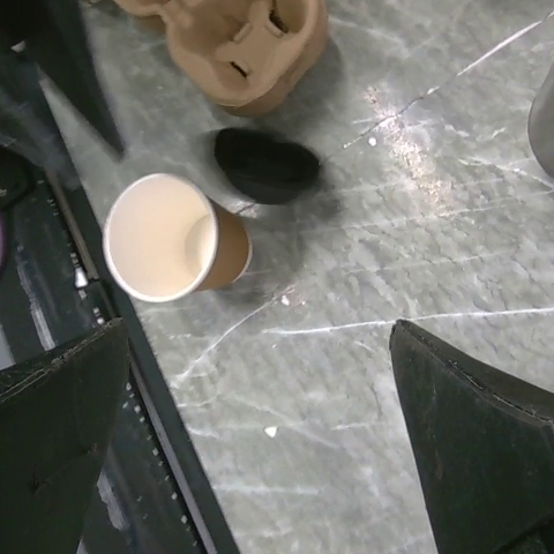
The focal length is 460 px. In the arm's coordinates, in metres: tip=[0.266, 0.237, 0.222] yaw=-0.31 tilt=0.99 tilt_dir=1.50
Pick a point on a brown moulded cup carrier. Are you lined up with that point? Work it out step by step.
Brown moulded cup carrier: pixel (246, 51)
Going straight down, the gripper lands at: (367, 318)
Offset right in the image ≈ -0.088 m
Offset up in the image ≈ 0.214 m
Image right, in the arm's axes = (cos(yaw), sin(yaw)) = (cos(-0.31), sin(-0.31)) = (0.952, -0.305)
Image up, in the arm's axes = (-sin(yaw), cos(yaw)) = (0.305, 0.952)
Move = offset right * image right + offset up * image up = -0.088 * (0.952, -0.305) + 0.214 * (0.305, 0.952) = (-0.019, 0.231) m
Goal = tip + move = (0.266, 0.237) + (-0.019, 0.231) = (0.247, 0.468) m
Length of the move = sqrt((-0.019)^2 + 0.231^2) = 0.232 m
Lined up (within 0.02 m)? 0.232 >= 0.02, so no
